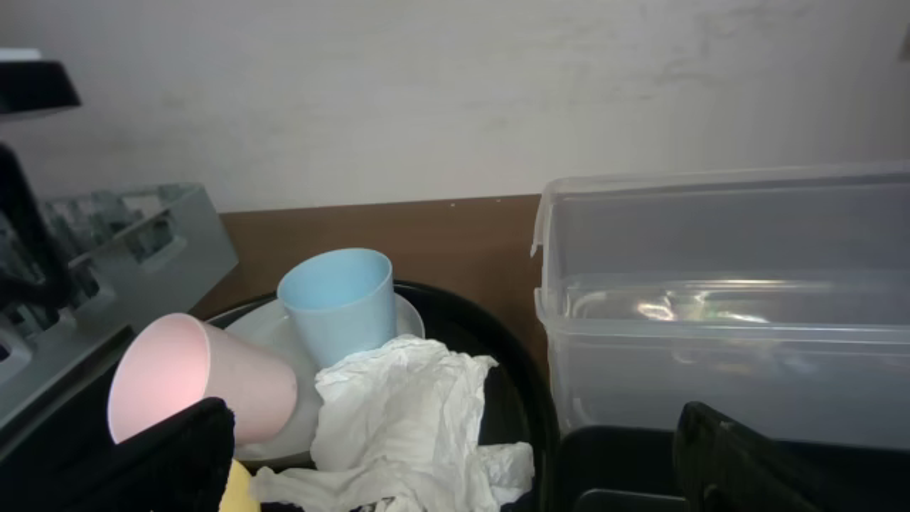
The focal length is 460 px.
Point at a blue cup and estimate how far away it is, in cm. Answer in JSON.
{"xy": [336, 290], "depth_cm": 34.6}
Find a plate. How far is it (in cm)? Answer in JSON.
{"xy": [263, 326], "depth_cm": 40.7}
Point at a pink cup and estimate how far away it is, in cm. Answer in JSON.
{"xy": [191, 350], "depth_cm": 27.8}
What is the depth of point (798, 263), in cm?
35.8
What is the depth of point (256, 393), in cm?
27.4
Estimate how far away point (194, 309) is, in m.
0.481
